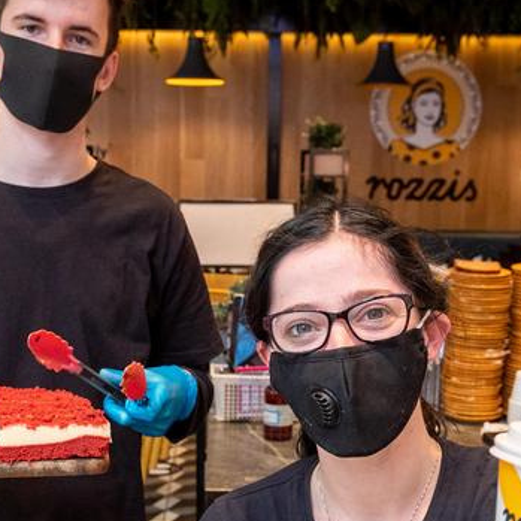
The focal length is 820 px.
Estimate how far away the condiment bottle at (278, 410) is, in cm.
270.9
